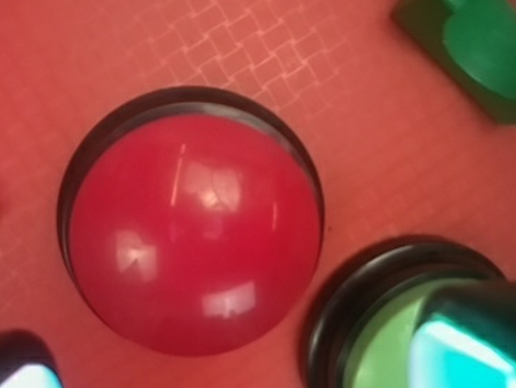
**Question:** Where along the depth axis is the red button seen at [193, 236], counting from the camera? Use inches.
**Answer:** 5.0

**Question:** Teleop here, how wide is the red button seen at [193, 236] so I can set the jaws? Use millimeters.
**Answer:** 69

